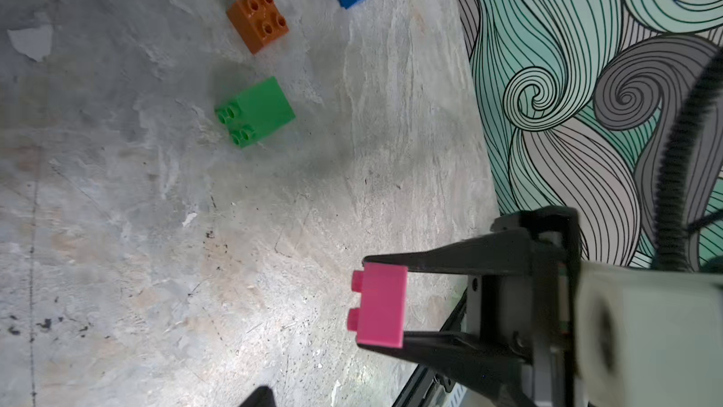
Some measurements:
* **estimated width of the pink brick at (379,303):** 20 mm
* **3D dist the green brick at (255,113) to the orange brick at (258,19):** 80 mm
